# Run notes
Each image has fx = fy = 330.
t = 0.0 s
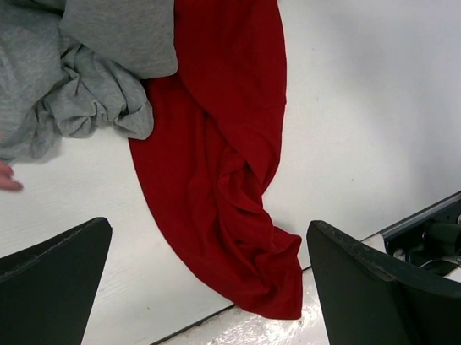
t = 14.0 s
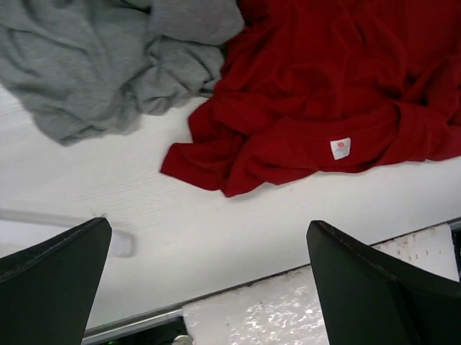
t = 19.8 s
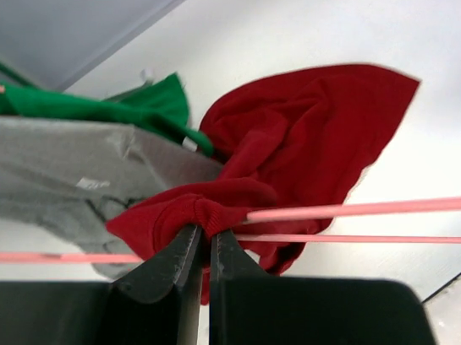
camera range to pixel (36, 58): 62.9 centimetres
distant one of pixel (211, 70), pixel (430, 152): Pixel (211, 70)
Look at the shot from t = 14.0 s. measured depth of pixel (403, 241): 48.1 centimetres
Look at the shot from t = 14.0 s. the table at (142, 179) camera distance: 41.2 centimetres
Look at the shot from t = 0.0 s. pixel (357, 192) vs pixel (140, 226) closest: Pixel (140, 226)
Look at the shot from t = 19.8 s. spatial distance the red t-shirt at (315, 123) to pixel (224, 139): 15.4 centimetres
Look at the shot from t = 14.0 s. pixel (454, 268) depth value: 49.3 centimetres
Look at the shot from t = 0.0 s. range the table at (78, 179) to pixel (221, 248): 17.2 centimetres
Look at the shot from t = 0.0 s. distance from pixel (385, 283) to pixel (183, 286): 33.7 centimetres
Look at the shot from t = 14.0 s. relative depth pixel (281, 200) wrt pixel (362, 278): 35.5 centimetres
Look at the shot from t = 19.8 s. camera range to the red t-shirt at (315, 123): 55.8 centimetres
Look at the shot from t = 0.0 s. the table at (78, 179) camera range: 33.8 centimetres
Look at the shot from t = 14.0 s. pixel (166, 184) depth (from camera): 41.7 centimetres
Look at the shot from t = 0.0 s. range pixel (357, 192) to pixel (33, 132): 42.8 centimetres
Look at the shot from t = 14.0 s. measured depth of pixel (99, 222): 13.9 centimetres
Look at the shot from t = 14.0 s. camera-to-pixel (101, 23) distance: 33.4 centimetres
